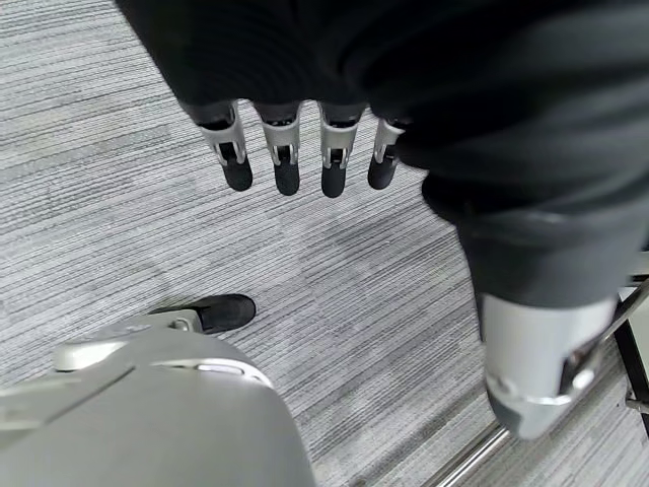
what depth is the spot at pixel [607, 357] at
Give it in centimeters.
96.9 cm
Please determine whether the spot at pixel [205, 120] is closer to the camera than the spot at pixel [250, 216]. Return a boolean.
True
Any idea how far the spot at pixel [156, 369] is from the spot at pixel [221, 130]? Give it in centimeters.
9.8 cm
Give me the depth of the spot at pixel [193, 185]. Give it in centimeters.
59.4 cm
